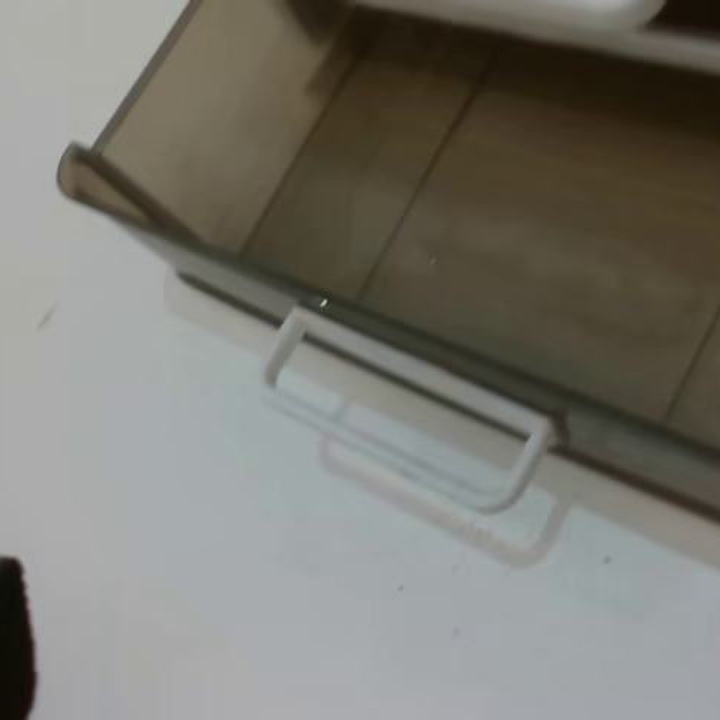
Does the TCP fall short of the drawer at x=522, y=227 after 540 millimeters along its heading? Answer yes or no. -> No
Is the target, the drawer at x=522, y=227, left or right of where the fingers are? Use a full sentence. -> For alignment with the drawer at x=522, y=227, the direction of travel is right.
